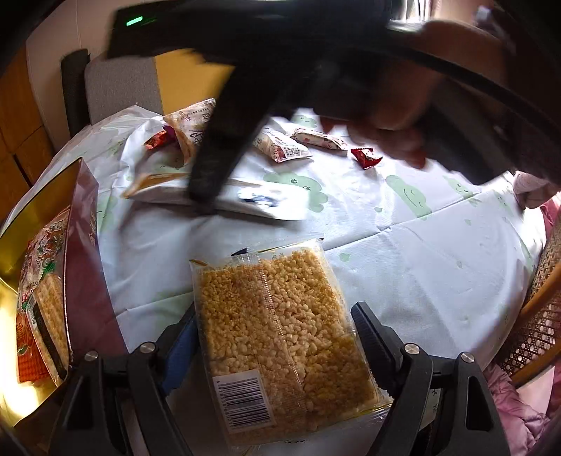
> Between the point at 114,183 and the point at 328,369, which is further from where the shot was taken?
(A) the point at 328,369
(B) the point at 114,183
(B)
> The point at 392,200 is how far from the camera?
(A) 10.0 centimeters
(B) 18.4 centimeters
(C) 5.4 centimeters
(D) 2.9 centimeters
(B)
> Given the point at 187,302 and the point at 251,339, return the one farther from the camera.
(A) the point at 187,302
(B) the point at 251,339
(A)
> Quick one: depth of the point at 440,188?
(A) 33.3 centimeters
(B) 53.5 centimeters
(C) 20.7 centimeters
(C)
